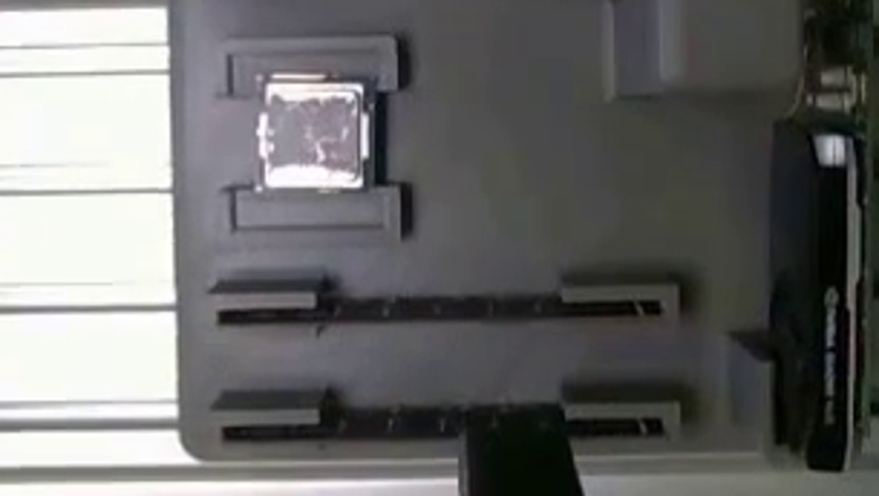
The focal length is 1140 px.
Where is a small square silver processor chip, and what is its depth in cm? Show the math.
Position in the image: (315, 119)
Opposite edges: (257, 134), (370, 134)
Size in the image = 370 - 257 = 113 px
Real size ≈ 3.5 cm
Depth = focal length * real size / size in the image = 1140 * 3.5 / 113 = 35.3 cm
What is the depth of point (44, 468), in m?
0.377
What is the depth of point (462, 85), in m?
0.363
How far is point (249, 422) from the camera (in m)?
0.344
